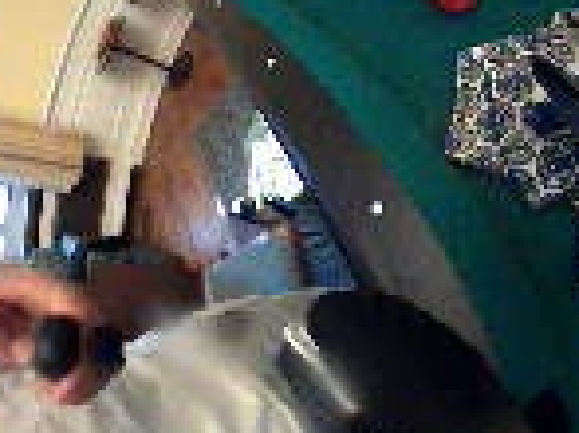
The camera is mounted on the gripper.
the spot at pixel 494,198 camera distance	0.3 m.
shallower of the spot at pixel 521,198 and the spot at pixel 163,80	The spot at pixel 521,198.
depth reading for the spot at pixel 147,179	2.1 m.
